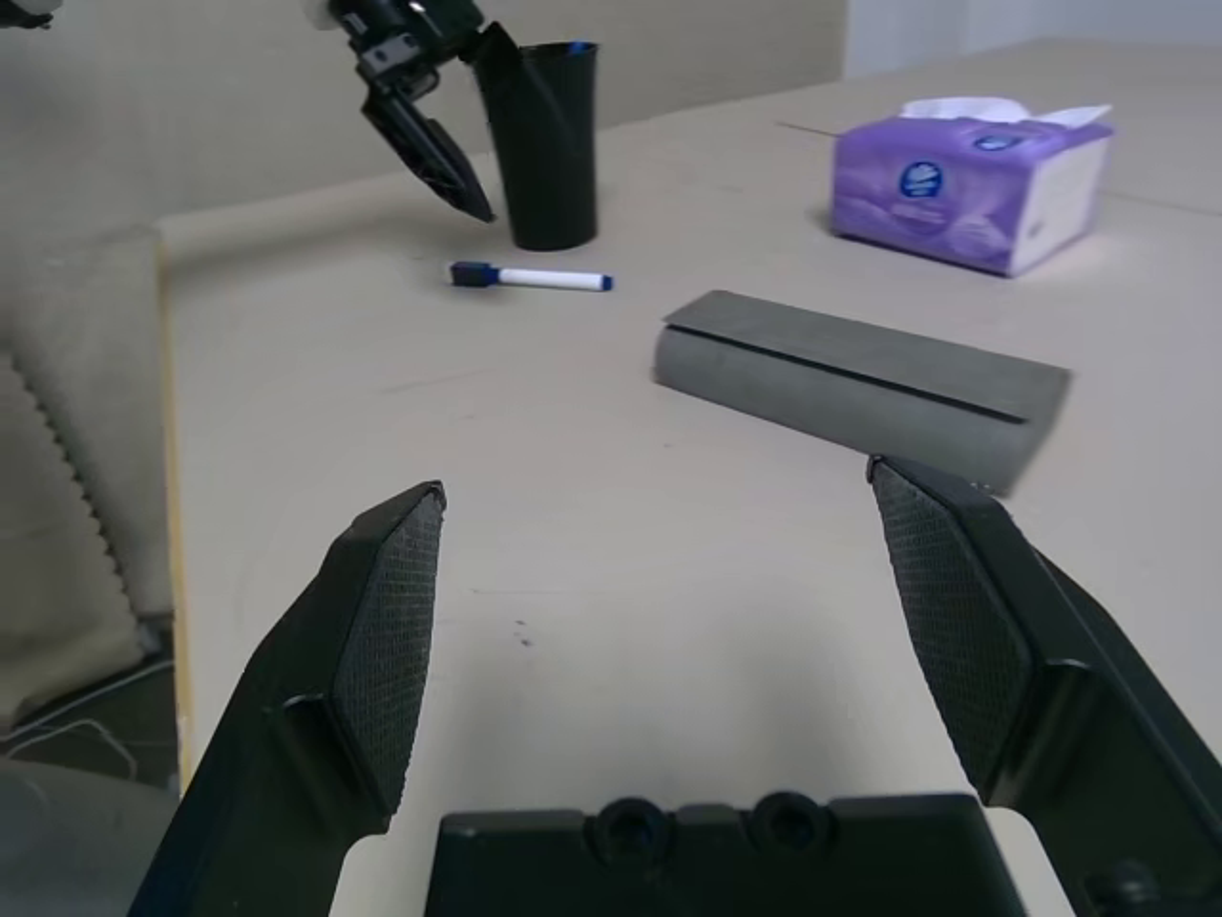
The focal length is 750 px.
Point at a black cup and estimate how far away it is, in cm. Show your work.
Pixel: (537, 90)
Edge pixels: (495, 147), (592, 147)
Apparent size = 592 − 495 = 97 px
True size ≈ 6.2 cm
Depth = focal length × true size ÷ apparent size = 750 × 6.2 ÷ 97 = 47.9 cm
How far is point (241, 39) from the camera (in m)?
0.93
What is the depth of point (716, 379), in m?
0.32
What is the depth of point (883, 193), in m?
0.44
